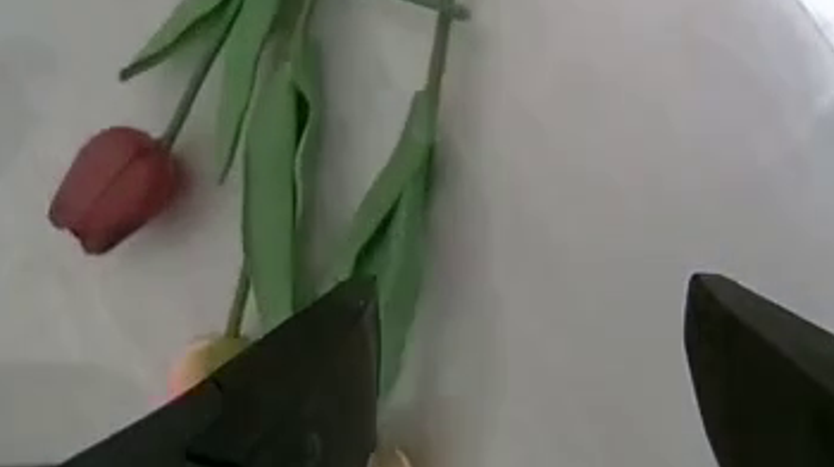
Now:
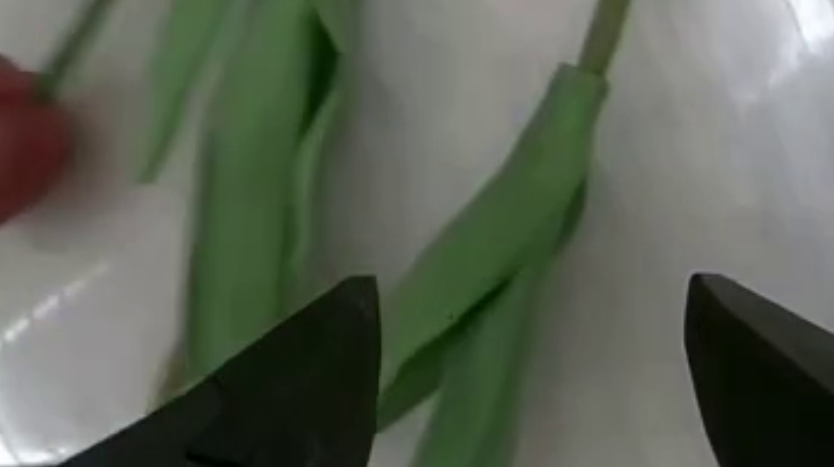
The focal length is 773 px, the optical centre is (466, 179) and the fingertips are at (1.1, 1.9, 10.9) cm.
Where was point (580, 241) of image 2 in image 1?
[446, 185]
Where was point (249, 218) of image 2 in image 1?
[274, 193]
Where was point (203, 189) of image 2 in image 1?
[250, 181]
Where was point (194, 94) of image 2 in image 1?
[242, 137]
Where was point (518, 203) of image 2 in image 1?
[403, 165]
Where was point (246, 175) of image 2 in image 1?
[269, 171]
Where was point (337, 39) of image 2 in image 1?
[307, 96]
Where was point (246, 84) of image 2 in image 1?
[266, 125]
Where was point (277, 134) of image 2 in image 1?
[283, 149]
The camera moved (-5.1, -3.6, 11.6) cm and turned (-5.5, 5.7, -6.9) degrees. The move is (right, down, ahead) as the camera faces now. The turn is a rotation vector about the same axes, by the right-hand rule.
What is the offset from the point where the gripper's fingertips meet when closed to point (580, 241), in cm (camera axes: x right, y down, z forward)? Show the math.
Same point in image 1: (446, 185)
Lens distortion: small
Without the rotation = (446, 185) rotated by (5.5, -5.7, 6.9) degrees = (372, 103)
Disparity in x = 372 - 580 = -208 px
Pixels from centre = 372 - 466 = -94 px
Depth = (focal length · move right - pixels from centre · move ahead) / disparity = (773 · (-5.1) - (-94) · 11.6) / (-208) = (-3942.3 - (-1090.4)) / (-208) = -2851.9 / (-208) = 13.7 cm
Right of the camera = (x - centre x) · depth / focal length = (580 - 466) · 13.7 / 773 = 2.0 cm
Down from the camera = (y - centre y) · depth / focal length = (241 - 179) · 13.7 / 773 = 1.1 cm
From the fingertips = (right, down, depth) - fingertips = (2.0, 1.1, 13.7) - (1.1, 1.9, 10.9) = (0.9, -0.8, 2.8) cm
Would the fingertips close on that exact spot? no
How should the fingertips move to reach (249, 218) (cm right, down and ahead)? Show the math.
Same point in image 1: (274, 193)
Lens distortion: small
Without the rotation = (274, 193) rotated by (5.5, -5.7, 6.9) degrees = (193, 89)
Disparity in y = 89 - 218 = -129 px
Pixels from centre = 89 - 179 = -90 px
Depth = (focal length · move down - pixels from centre · move ahead) / disparity = (773 · (-3.6) - (-90) · 11.6) / (-129) = (-2782.8 - (-1044)) / (-129) = -1738.8 / (-129) = 13.5 cm
Right of the camera = (x - centre x) · depth / focal length = (249 - 466) · 13.5 / 773 = -3.8 cm
Down from the camera = (y - centre y) · depth / focal length = (218 - 179) · 13.5 / 773 = 0.7 cm
From the fingertips = (right, down, depth) - fingertips = (-3.8, 0.7, 13.5) - (1.1, 1.9, 10.9) = (-4.9, -1.2, 2.6) cm
Would the fingertips close on that exact spot? no
